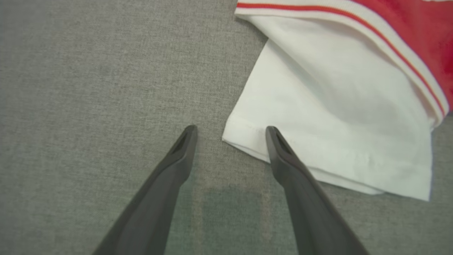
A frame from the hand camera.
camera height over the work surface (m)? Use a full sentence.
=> The camera is 0.108 m above the work surface.
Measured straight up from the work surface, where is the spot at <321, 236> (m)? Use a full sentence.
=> Relative to the work surface, the height of the spot at <321, 236> is 0.049 m.
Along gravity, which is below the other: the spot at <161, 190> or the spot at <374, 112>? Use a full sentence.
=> The one that's lower is the spot at <374, 112>.
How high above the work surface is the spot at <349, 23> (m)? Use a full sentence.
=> Measured up from the work surface, the spot at <349, 23> is at 0.028 m.
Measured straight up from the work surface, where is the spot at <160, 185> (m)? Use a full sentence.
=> Measured up from the work surface, the spot at <160, 185> is at 0.036 m.
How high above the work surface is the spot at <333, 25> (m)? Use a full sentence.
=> Relative to the work surface, the height of the spot at <333, 25> is 0.021 m.
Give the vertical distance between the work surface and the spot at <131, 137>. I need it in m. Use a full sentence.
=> The spot at <131, 137> is 0.000 m above the work surface.
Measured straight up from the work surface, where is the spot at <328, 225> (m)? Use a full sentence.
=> The spot at <328, 225> is 0.049 m above the work surface.
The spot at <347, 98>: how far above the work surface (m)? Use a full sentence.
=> The spot at <347, 98> is 0.016 m above the work surface.
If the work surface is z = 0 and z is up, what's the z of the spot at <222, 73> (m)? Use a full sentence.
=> Measured up from the work surface, the spot at <222, 73> is at 0.000 m.
